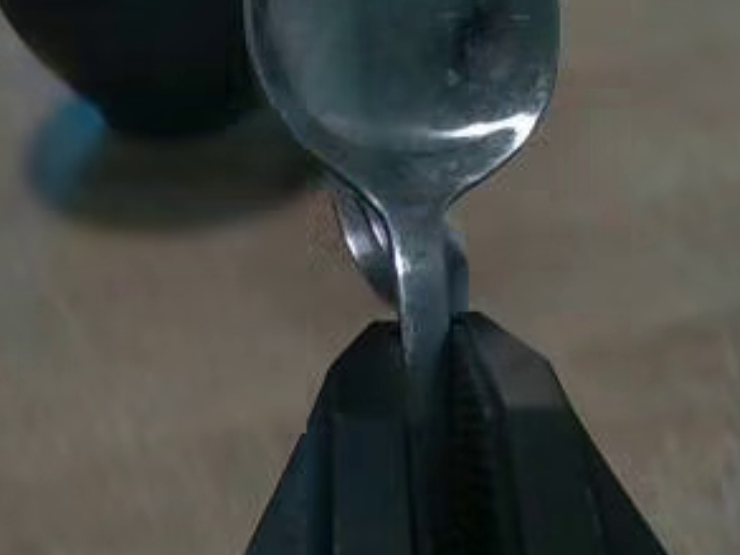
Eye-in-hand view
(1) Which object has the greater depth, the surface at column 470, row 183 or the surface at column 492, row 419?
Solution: surface at column 470, row 183
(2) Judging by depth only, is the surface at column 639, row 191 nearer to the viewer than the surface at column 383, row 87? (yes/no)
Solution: no
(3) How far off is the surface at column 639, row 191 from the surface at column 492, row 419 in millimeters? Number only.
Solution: 196
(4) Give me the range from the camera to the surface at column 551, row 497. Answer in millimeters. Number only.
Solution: 78
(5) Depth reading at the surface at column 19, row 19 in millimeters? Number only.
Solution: 258
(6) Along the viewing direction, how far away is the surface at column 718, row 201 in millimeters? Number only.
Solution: 264
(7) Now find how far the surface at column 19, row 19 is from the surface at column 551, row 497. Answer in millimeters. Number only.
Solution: 223
